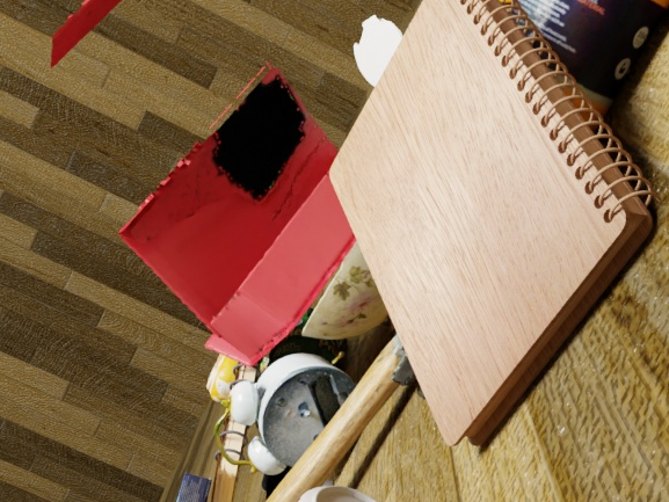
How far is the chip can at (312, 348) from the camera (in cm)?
103.7
